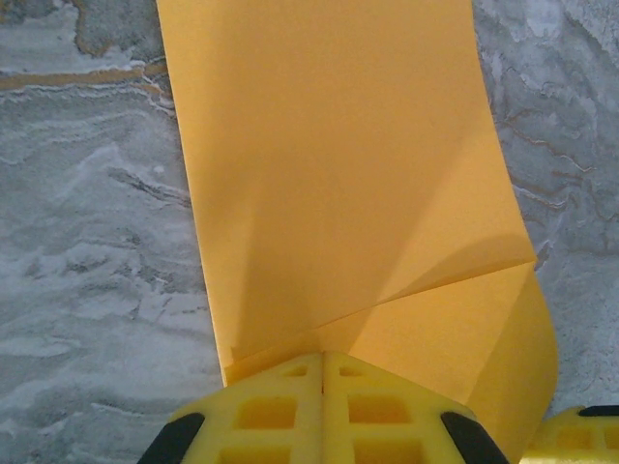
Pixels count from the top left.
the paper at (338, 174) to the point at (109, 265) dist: 0.055 metres
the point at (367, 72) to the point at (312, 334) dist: 0.069 metres
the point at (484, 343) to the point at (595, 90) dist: 0.122 metres
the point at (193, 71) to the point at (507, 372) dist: 0.128 metres
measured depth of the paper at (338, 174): 0.095 metres
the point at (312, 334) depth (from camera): 0.092 metres
